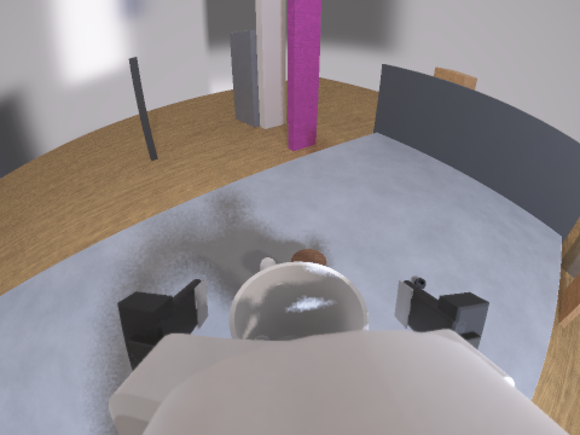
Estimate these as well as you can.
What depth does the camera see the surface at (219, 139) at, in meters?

2.467 m

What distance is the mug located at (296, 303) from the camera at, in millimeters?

199 mm

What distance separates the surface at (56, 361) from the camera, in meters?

0.180 m

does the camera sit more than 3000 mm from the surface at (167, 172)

no

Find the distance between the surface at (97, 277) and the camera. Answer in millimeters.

281 mm

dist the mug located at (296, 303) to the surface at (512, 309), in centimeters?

29.2 cm

